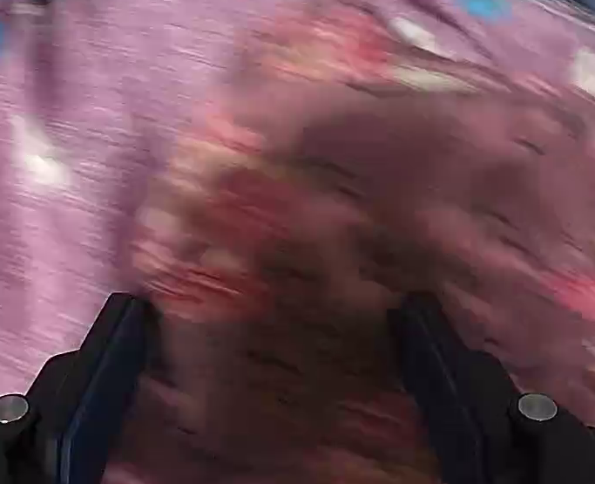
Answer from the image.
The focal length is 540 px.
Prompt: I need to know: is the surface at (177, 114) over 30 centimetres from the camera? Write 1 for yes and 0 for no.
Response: 0

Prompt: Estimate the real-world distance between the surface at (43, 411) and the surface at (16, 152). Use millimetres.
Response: My estimate is 105 millimetres.

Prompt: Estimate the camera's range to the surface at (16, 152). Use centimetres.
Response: I'd say 15.2 centimetres.

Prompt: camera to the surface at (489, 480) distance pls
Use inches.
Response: The surface at (489, 480) sits about 2.7 inches away.

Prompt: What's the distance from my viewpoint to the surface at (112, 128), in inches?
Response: 6.4 inches.

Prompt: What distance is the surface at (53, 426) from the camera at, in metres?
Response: The depth is 0.074 metres.

